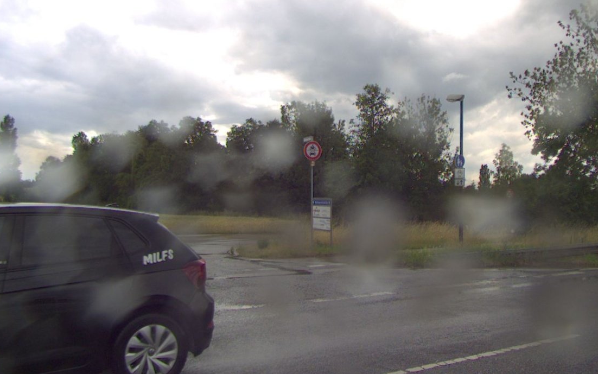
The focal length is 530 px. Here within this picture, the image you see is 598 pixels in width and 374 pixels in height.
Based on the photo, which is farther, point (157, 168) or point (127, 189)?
point (127, 189)

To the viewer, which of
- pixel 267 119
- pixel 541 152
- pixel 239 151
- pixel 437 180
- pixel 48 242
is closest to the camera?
pixel 48 242

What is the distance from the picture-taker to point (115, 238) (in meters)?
5.37

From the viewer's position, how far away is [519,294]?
8.10 metres

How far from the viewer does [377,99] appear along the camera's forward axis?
40.4 meters

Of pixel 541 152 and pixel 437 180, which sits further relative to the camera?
pixel 541 152

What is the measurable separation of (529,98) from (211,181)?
4925 cm

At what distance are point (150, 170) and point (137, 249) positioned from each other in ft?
225

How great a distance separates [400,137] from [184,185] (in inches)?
1277

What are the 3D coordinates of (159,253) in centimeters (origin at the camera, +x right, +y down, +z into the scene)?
(-111, 51, 424)

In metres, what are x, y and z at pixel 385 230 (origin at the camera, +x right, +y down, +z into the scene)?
(4.02, 1.93, 24.89)

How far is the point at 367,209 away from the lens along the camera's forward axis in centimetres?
3931

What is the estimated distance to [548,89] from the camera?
3106cm

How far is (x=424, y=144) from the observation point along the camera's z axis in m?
48.2

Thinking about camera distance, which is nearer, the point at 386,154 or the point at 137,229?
the point at 137,229

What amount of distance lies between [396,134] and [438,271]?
110ft

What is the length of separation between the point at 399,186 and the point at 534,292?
34.1m

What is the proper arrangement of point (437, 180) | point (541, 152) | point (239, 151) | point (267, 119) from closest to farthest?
point (437, 180), point (541, 152), point (267, 119), point (239, 151)

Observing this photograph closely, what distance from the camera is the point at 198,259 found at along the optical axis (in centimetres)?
443

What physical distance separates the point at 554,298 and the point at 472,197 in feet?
120

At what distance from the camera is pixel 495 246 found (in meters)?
13.7

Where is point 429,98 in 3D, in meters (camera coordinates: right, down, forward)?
(10.34, -6.77, 42.54)

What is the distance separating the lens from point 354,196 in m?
44.2
